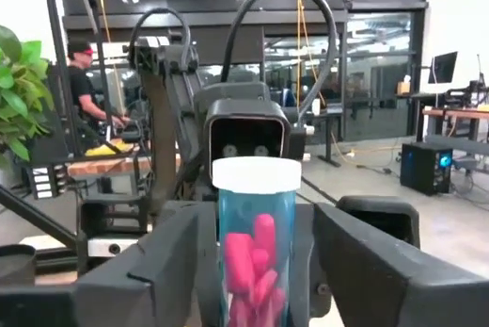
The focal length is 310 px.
How far back from the lens is the white cap at [245, 174]?
A: 8 in
B: 4 in
C: 5 in
D: 2 in
B: 4 in
Need to know how long the white cap at [245, 174] is before moving on.
A: 2 in
B: 1 in
C: 4 in
B: 1 in
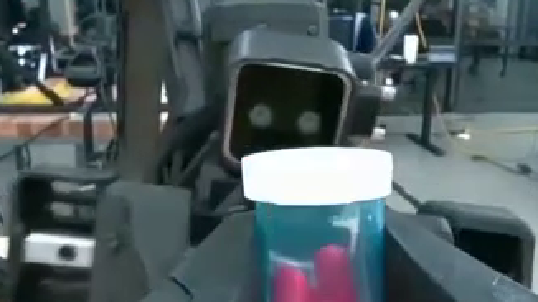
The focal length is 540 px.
How far back from the lens is the white cap at [325, 175]?
A: 6 in
B: 4 in
B: 4 in
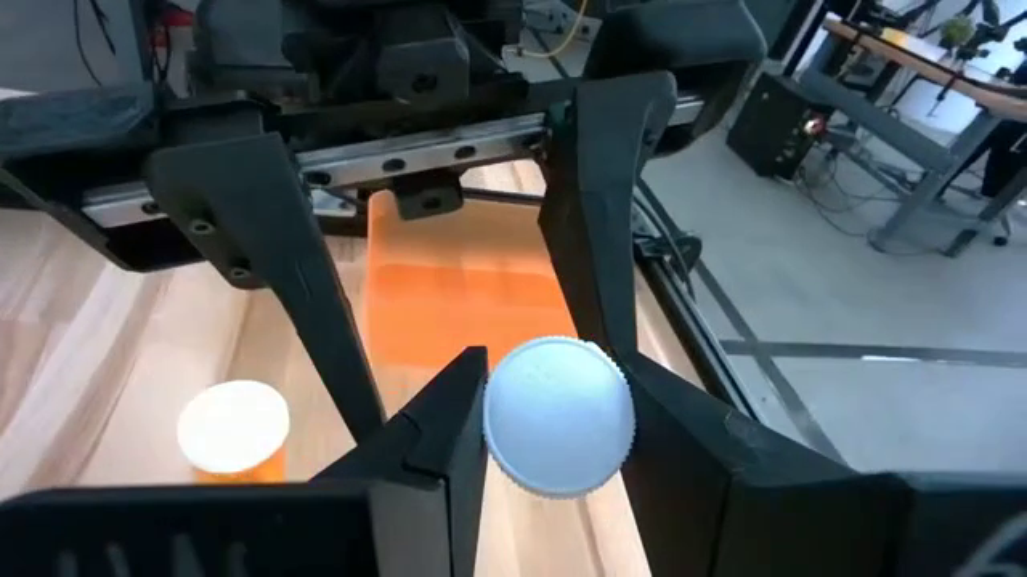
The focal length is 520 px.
How far back from the lens is the white cap at [557, 395]?
A: 2 in
B: 3 in
B: 3 in
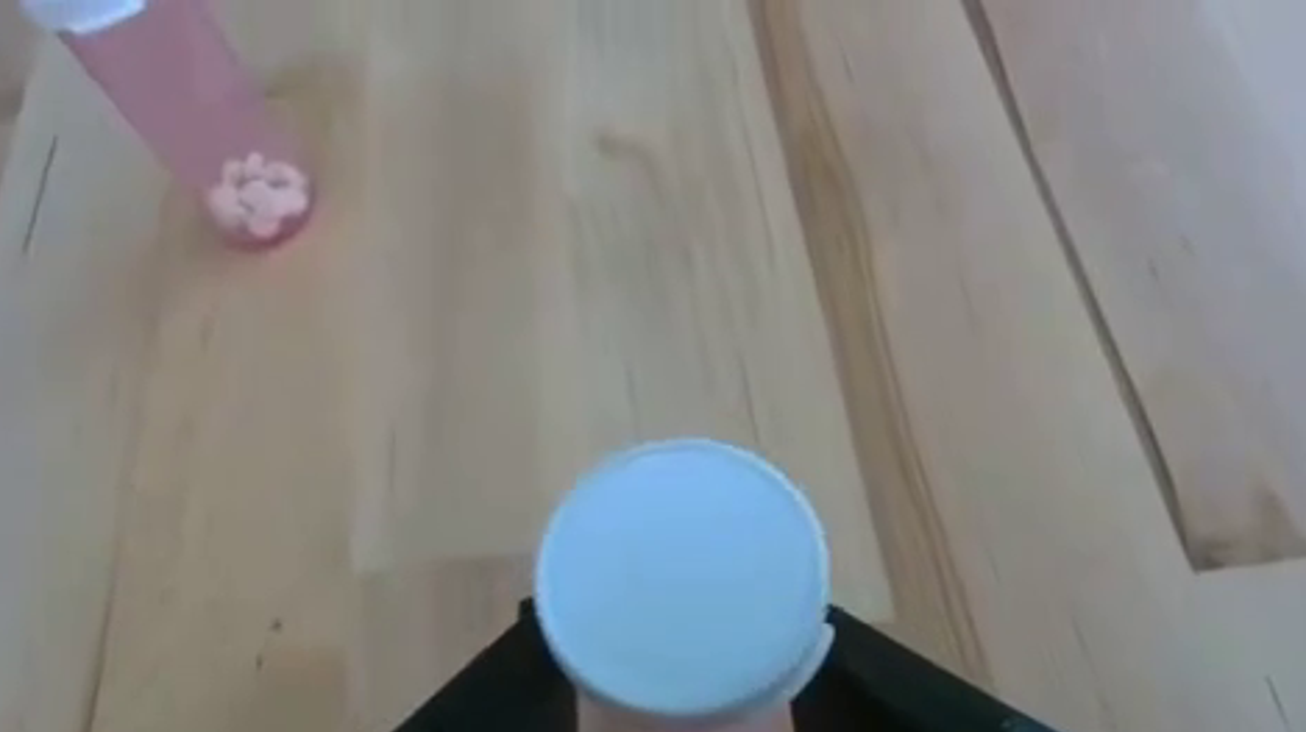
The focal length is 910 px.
How far back from the lens is the white cap at [680, 569]?
A: 3 in
B: 2 in
A: 3 in
